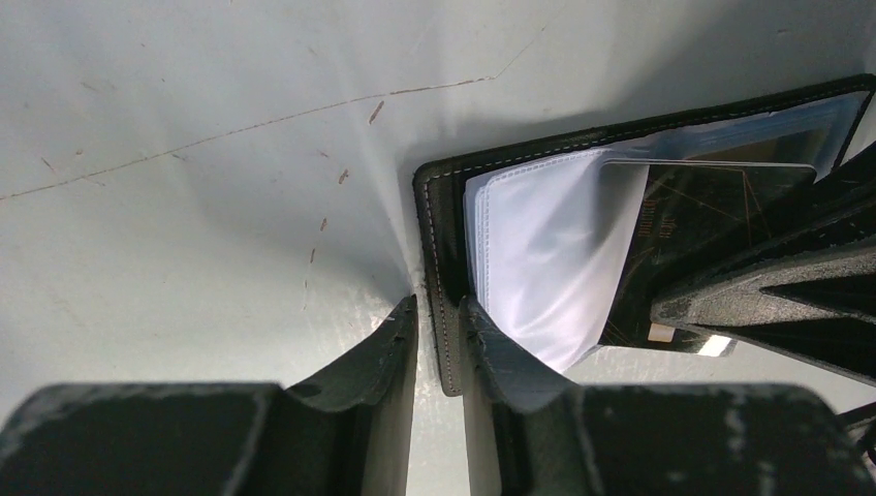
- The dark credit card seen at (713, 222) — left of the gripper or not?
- nope
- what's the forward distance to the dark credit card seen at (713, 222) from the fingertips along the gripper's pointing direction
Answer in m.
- Approximately 0.013 m.
